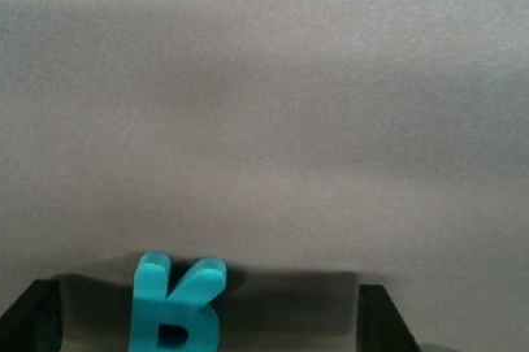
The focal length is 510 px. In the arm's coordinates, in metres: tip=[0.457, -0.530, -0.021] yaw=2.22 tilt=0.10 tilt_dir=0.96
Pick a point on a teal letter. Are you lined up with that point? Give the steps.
Teal letter: pixel (176, 326)
Where the gripper would land: (210, 308)
Error right in the image: about -0.009 m
Error up in the image: about 0.004 m
Image right, in the arm's axes = (cos(yaw), sin(yaw)) = (cos(2.22), sin(2.22)) = (-0.605, 0.797)
Image up, in the arm's axes = (-sin(yaw), cos(yaw)) = (-0.797, -0.605)
Move = error right * image right + error up * image up = -0.009 * (-0.605, 0.797) + 0.004 * (-0.797, -0.605) = (0.002, -0.010) m
Goal = tip + move = (0.457, -0.530) + (0.002, -0.010) = (0.459, -0.540) m
Length of the move = sqrt(0.002^2 + (-0.010)^2) = 0.010 m
Lined up (within 0.02 m)? 0.010 < 0.02, so yes
